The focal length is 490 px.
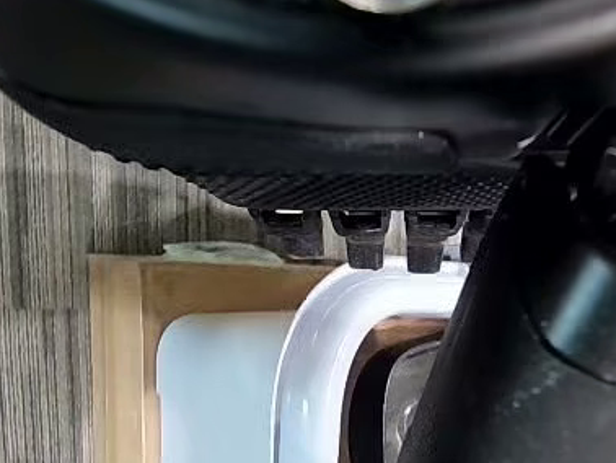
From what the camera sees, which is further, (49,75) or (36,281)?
(36,281)

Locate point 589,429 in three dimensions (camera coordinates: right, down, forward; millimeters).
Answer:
(40, 28, 62)

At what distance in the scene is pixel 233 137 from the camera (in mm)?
69

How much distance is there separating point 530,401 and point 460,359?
1.4 cm

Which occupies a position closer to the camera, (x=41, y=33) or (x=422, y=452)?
(x=41, y=33)

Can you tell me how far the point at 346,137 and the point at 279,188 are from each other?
0.118 ft

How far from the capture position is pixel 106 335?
23.71 inches

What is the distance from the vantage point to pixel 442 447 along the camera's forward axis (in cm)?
8.0

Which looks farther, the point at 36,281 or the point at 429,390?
the point at 36,281

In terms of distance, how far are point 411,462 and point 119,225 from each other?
570 millimetres

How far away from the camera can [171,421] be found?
19.51 inches

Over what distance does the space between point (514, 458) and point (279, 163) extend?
5.7cm

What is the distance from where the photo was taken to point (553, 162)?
0.067m

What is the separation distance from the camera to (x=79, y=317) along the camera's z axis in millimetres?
593

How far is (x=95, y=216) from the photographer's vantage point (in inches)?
23.71

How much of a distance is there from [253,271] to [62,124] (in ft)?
1.331

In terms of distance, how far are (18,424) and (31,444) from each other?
0.083 ft

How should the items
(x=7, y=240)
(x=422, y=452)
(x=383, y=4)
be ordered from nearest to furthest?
(x=383, y=4), (x=422, y=452), (x=7, y=240)

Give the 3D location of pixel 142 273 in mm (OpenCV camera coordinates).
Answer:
(-155, 43, 520)

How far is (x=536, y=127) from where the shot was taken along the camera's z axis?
6.1cm

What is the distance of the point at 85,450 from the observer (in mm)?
592

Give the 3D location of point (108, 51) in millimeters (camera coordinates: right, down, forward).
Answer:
(-20, -18, 60)

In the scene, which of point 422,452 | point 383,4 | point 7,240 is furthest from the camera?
point 7,240
